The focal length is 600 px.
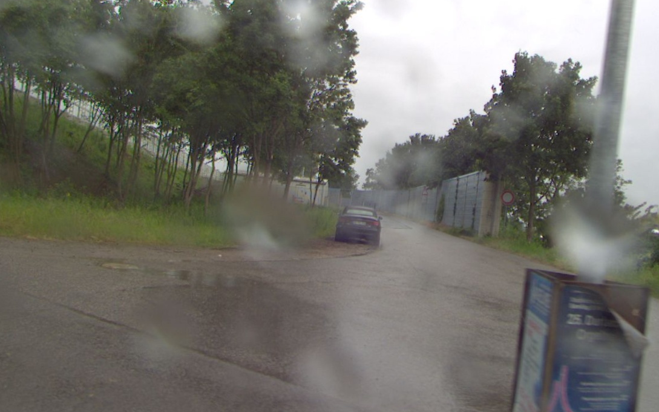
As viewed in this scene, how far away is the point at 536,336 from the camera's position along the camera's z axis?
27.4 ft

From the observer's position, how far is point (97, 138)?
5327cm

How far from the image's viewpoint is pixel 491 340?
25.5 feet

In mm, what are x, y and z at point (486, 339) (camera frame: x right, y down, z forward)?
(2094, 1704, 7799)

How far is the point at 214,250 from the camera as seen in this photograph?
15.7m

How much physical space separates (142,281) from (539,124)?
26.1 m

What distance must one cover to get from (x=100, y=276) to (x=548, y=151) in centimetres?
2667

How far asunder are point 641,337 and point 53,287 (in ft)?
23.5

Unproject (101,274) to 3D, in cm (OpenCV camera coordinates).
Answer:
(-355, 104, 949)

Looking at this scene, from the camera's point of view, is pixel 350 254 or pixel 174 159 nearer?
pixel 350 254

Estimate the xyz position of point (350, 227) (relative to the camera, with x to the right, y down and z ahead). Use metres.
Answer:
(0.83, 0.80, 22.65)

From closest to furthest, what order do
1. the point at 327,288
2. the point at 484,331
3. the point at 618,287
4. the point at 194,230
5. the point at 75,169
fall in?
the point at 618,287, the point at 484,331, the point at 327,288, the point at 194,230, the point at 75,169

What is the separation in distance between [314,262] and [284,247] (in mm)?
3602

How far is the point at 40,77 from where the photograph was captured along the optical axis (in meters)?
18.7

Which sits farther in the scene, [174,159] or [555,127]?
[174,159]

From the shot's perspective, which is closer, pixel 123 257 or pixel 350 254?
pixel 123 257

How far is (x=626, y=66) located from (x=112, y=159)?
54333 mm

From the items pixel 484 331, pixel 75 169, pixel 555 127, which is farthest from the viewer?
pixel 75 169

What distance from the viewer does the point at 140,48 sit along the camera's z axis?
2209 centimetres

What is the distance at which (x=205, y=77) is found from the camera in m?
18.6

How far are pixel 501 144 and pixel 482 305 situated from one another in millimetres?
21813

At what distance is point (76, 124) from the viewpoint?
55.4m

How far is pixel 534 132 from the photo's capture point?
97.8 ft
